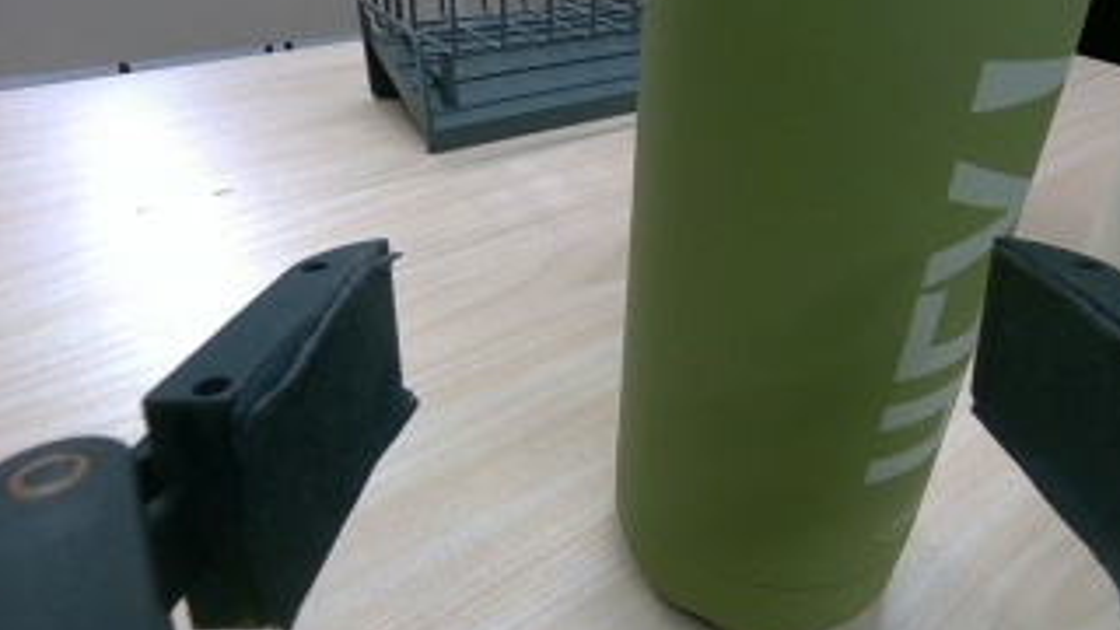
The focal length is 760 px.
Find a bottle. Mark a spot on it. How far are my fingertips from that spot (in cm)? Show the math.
Where the fingertips would meet: pixel (690, 274), depth: about 11.4 cm
Bottle: pixel (848, 208), depth: about 10.9 cm
Ahead = object depth - fingertip depth = 10.9 - 11.4 = -0.5 cm
Right of the fingertips: about 2.2 cm
Down from the fingertips: about -1.0 cm
Straight-line distance = sqrt(ahead^2 + right^2 + down^2) = sqrt((-0.5)^2 + 2.2^2 + (-1.0)^2) = 2.5 cm
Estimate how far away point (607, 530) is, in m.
0.190
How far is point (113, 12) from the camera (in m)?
1.403
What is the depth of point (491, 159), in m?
0.385
